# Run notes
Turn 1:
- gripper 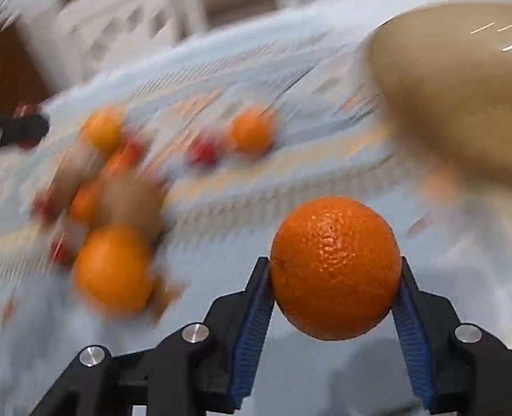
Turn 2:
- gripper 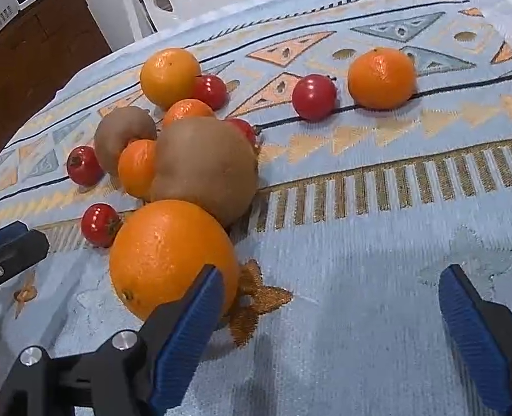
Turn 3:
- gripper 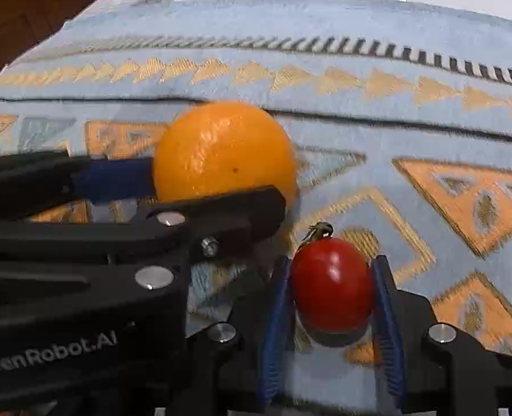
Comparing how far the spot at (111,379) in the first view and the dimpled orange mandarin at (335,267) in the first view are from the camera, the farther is the dimpled orange mandarin at (335,267) in the first view.
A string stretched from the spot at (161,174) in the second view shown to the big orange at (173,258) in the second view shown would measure 6.2 cm.
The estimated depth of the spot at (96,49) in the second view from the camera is 165.5 cm.
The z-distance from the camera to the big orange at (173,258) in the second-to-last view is 12.9 cm.
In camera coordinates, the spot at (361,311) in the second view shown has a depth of 13.5 cm.
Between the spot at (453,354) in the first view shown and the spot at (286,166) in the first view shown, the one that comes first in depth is the spot at (453,354) in the first view shown.
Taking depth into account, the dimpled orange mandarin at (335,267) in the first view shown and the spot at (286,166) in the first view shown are 19.8 cm apart.
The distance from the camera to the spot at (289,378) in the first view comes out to 17.9 cm.
